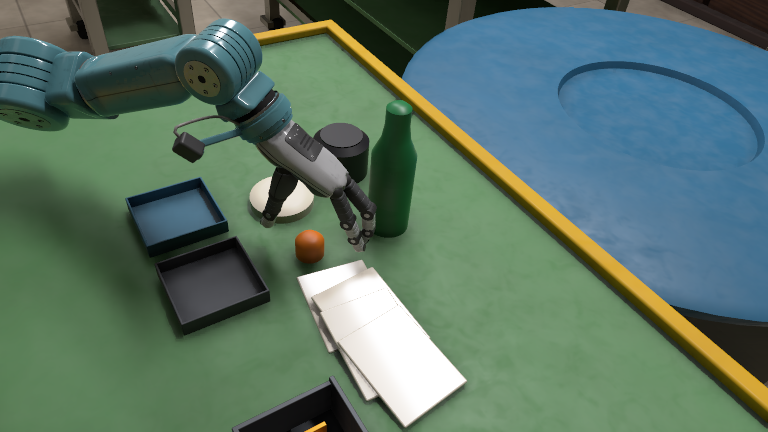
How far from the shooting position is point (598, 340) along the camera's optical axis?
0.665m

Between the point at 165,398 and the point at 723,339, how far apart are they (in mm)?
1100

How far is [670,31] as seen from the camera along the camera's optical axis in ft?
4.811

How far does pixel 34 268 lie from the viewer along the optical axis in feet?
2.233

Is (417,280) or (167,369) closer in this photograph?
(167,369)

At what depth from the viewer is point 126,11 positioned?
8.683 ft

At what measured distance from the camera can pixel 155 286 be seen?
0.674 meters

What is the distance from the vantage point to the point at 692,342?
2.135ft

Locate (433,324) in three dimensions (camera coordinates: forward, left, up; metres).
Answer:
(0.664, -0.056, -0.124)

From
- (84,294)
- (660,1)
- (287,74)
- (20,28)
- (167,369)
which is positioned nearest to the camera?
(167,369)

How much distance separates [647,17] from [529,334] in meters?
1.201

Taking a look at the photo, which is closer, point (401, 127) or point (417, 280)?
point (401, 127)

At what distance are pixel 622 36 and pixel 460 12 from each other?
471 mm

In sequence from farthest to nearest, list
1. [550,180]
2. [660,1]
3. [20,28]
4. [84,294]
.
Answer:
[660,1] → [20,28] → [550,180] → [84,294]

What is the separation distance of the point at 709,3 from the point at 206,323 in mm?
3953

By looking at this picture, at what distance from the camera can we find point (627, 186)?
975 mm

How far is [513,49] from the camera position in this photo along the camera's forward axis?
1.324 metres

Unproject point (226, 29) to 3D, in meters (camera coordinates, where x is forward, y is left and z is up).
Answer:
(0.579, 0.157, 0.186)

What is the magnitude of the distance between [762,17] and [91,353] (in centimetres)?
393.1

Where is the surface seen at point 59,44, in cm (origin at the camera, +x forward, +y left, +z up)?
(278.1, 155.0, 81.9)

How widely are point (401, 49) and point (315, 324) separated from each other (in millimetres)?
2109

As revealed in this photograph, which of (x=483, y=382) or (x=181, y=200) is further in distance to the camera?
(x=181, y=200)

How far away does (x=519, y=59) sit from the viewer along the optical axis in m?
1.288
